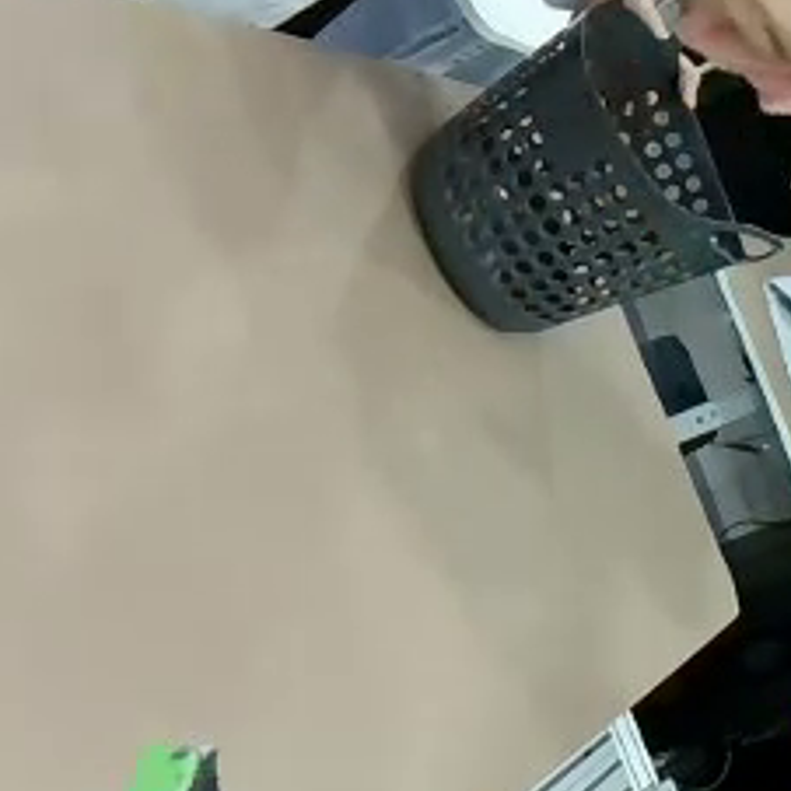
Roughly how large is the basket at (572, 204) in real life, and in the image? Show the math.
Actual size ≈ 20.8 cm
Edges: (524, 60), (609, 305)
Size in pixels = sqrt((609 - 524)^2 + (305 - 60)^2) = 259 px
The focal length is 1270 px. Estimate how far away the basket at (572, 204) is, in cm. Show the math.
Distance from the camera = focal length * actual size / size in pixels = 1270 * 20.8 / 259 = 102.0 cm
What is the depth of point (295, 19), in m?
0.967
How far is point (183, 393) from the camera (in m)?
0.692
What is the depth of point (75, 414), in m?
0.611
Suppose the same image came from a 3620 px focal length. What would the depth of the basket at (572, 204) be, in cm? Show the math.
Distance from the camera = focal length * actual size / size in pixels = 3620 * 20.8 / 259 = 290.7 cm
